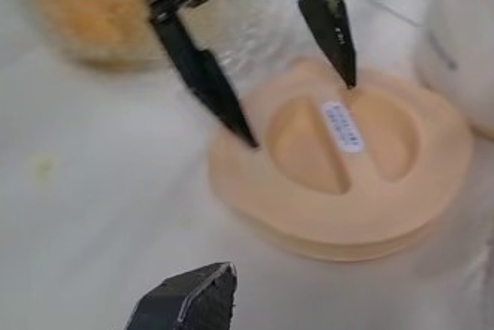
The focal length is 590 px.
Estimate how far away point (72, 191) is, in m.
0.307
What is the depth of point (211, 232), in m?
0.296
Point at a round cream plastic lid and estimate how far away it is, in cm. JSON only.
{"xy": [355, 170], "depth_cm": 29.4}
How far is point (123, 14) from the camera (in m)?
0.330
